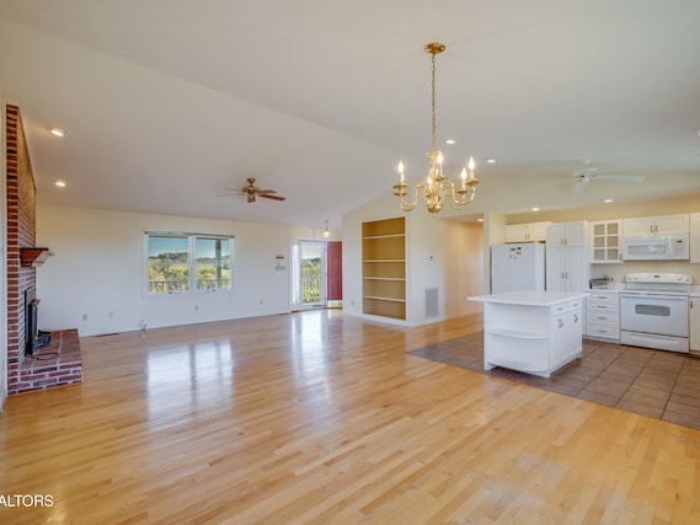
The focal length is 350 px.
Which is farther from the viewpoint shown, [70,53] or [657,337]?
[657,337]

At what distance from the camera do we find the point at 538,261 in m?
6.74

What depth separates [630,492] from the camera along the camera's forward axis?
7.02ft

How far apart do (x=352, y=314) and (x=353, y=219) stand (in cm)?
242

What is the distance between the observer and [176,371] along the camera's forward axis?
14.2 ft

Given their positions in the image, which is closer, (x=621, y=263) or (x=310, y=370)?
(x=310, y=370)

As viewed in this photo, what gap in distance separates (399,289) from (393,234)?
1.34 meters

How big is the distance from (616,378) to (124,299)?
8.20 metres

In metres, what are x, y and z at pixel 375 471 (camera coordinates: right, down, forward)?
(0.16, 1.37, 2.29)

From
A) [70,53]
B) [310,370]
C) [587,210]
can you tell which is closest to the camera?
[70,53]

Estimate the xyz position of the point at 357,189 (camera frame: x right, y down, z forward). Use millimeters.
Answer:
(145, -1586, 7599)

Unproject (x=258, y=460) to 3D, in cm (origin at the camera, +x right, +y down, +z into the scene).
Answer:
(-64, 138, 240)

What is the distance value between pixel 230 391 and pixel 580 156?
17.4 feet

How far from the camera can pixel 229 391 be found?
12.1 ft

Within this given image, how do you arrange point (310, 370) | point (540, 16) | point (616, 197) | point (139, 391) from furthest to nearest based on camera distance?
1. point (616, 197)
2. point (310, 370)
3. point (139, 391)
4. point (540, 16)

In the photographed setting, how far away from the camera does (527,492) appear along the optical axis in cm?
211

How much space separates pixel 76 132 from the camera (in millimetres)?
4054

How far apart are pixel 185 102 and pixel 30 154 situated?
2.62 meters

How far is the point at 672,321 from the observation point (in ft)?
17.8

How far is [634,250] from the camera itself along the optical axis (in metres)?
5.97

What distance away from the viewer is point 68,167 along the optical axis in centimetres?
491

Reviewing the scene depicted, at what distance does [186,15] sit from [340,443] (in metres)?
3.22

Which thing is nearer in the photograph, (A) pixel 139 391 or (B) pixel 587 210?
(A) pixel 139 391
